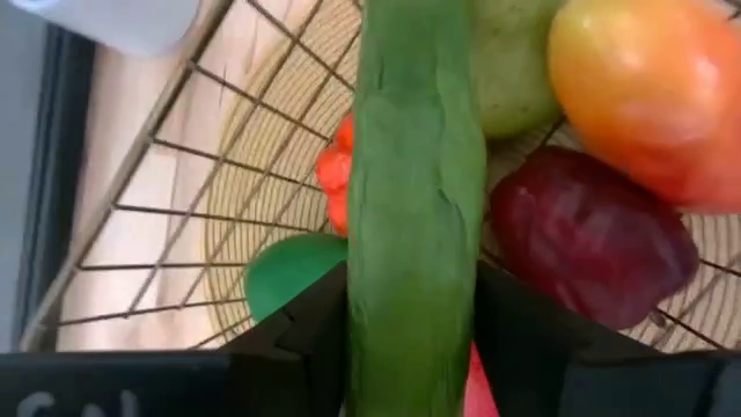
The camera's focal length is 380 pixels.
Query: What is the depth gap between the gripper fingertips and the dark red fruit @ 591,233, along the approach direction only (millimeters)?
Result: 33 millimeters.
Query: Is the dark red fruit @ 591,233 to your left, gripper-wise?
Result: No.
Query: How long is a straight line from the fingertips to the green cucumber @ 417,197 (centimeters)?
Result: 4.0 centimeters.
